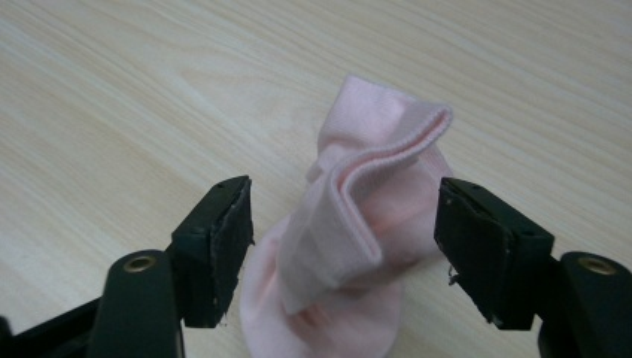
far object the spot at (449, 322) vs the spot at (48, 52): The spot at (48, 52).
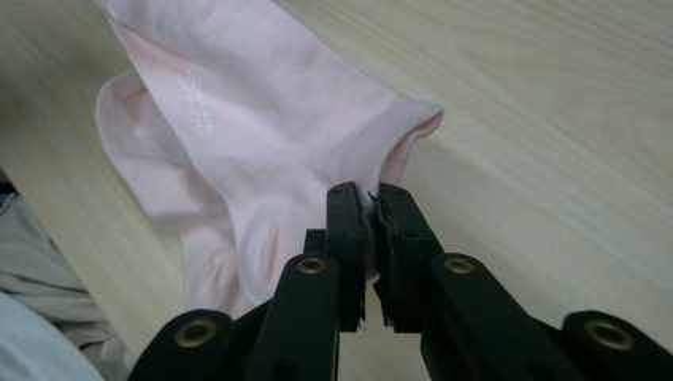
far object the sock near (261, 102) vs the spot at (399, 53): The spot at (399, 53).
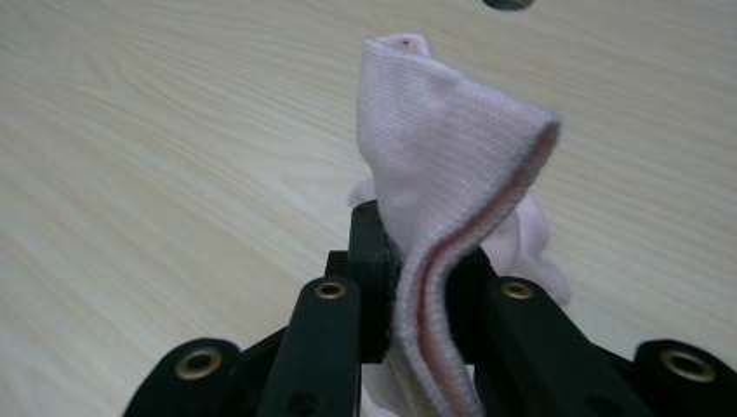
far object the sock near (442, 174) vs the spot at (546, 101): The spot at (546, 101).
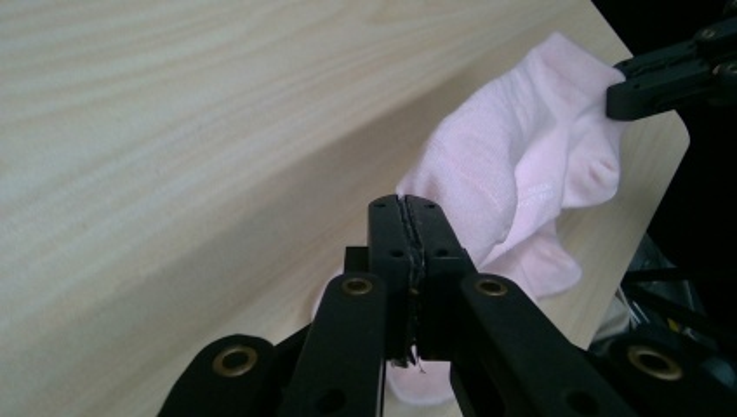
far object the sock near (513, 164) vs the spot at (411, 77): The spot at (411, 77).
